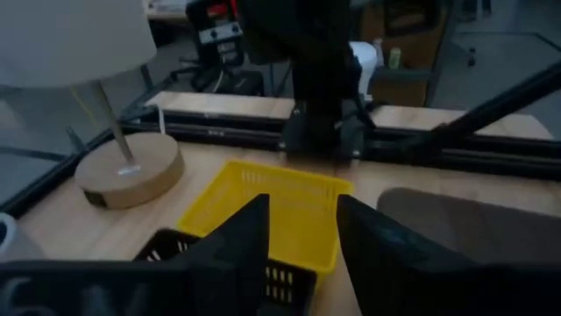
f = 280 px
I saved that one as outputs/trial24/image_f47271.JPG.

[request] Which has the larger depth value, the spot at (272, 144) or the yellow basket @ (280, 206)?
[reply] spot at (272, 144)
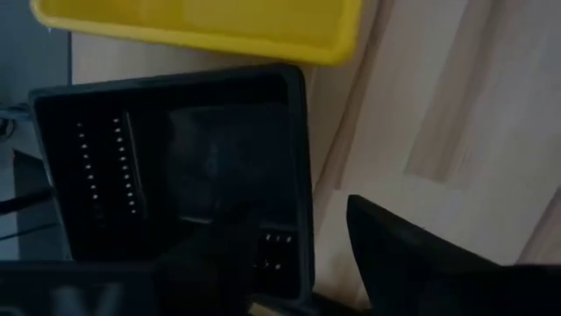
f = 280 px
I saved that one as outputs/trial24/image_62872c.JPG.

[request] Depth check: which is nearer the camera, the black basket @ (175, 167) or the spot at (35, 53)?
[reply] black basket @ (175, 167)
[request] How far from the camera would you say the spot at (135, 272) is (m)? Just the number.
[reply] 0.034
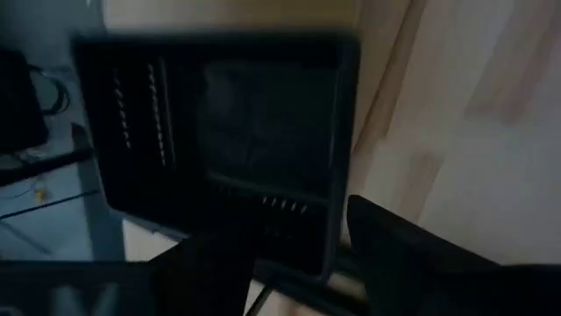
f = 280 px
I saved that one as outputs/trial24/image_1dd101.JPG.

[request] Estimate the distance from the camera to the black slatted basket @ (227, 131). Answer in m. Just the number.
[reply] 0.241
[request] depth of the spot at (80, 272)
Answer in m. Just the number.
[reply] 0.034
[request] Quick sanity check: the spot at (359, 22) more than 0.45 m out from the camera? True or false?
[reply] False
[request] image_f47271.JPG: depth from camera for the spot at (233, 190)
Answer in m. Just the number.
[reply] 0.366
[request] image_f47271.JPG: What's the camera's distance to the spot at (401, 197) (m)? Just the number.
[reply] 0.388
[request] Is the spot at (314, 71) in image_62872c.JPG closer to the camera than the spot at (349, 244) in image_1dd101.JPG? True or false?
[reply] True
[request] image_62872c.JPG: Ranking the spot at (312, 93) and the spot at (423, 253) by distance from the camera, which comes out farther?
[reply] spot at (312, 93)
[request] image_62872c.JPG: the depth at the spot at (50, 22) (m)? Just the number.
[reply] 0.130
